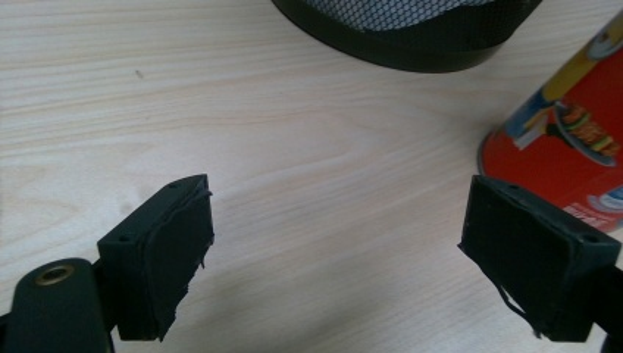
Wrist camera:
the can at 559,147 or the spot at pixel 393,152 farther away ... the spot at pixel 393,152
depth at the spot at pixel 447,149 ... 16.8 centimeters
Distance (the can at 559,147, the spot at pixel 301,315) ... 11.9 centimeters
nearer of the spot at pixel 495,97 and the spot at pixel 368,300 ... the spot at pixel 368,300
